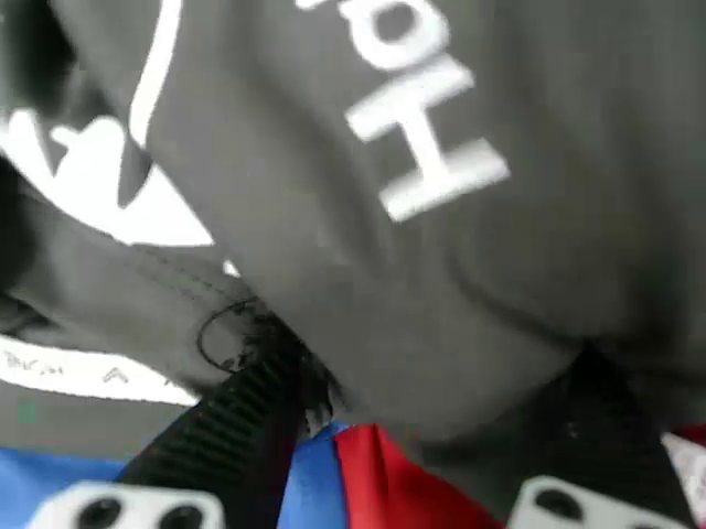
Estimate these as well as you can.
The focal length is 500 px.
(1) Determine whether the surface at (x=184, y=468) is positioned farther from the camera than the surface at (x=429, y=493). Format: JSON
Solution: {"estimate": false}
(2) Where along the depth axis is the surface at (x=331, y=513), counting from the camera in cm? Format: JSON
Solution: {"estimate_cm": 13.3}
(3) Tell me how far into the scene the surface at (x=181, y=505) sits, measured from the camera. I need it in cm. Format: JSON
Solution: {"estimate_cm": 7.2}
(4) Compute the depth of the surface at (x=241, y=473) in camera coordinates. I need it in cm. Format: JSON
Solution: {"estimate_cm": 8.4}
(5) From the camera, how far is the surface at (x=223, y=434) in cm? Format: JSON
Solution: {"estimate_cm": 9.2}
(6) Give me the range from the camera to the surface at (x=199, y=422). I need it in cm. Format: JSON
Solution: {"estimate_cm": 9.3}
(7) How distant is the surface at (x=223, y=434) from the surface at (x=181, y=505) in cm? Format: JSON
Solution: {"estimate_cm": 2.0}
